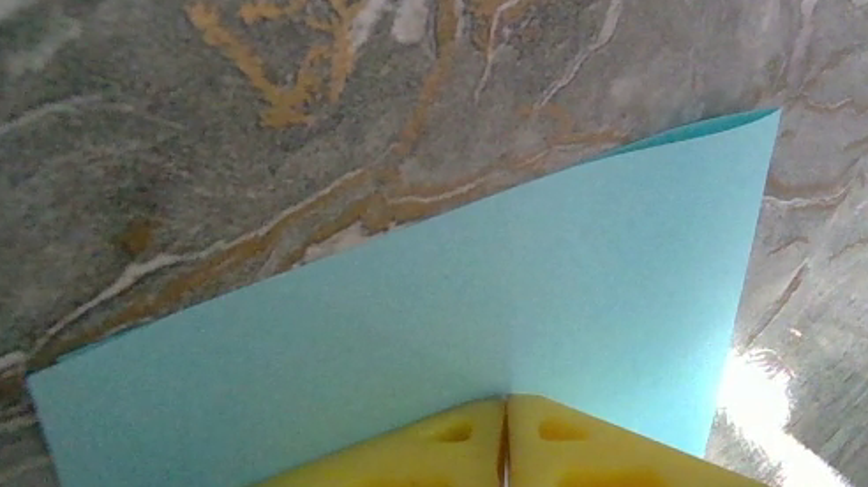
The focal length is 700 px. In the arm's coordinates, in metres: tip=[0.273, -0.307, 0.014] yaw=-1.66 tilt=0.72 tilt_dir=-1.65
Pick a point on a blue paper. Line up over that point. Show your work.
Blue paper: at (583, 288)
Going straight down, the gripper lands at: (496, 432)
Error right in the image ≈ 0.015 m
Error up in the image ≈ 0.017 m
Image right, in the arm's axes = (cos(yaw), sin(yaw)) = (cos(-1.66), sin(-1.66)) = (-0.089, -0.996)
Image up, in the arm's axes = (-sin(yaw), cos(yaw)) = (0.996, -0.089)
Move = error right * image right + error up * image up = 0.015 * (-0.089, -0.996) + 0.017 * (0.996, -0.089) = (0.016, -0.016) m
Goal = tip + move = (0.273, -0.307) + (0.016, -0.016) = (0.289, -0.323) m
Length of the move = sqrt(0.016^2 + (-0.016)^2) = 0.023 m
Already lined up (within 0.02 m)? 0.023 >= 0.02, so no
